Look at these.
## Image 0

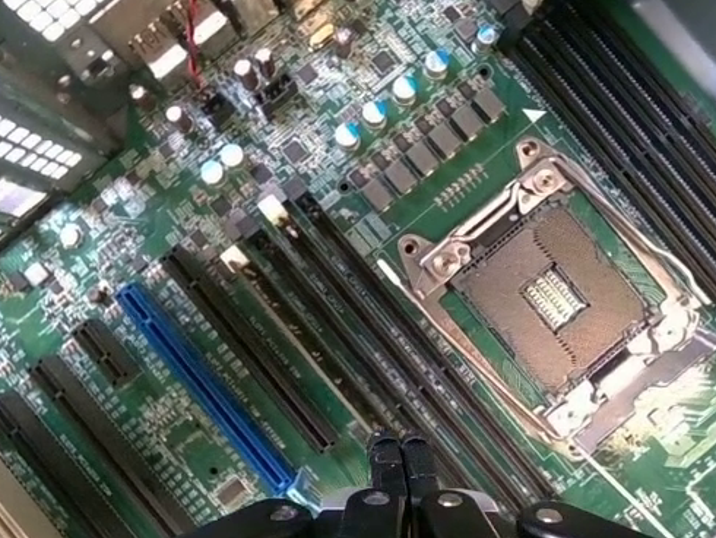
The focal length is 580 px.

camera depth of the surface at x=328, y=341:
208mm
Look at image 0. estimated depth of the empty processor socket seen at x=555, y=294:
209mm
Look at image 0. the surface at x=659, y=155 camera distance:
212mm
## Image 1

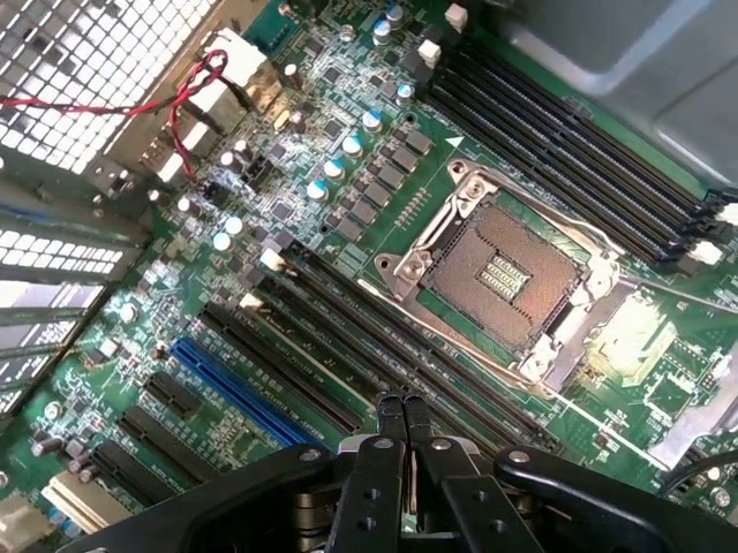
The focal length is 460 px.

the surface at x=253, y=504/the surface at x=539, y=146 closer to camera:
The surface at x=253, y=504
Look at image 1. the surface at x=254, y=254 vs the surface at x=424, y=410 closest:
The surface at x=424, y=410
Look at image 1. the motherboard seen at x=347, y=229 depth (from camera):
207mm
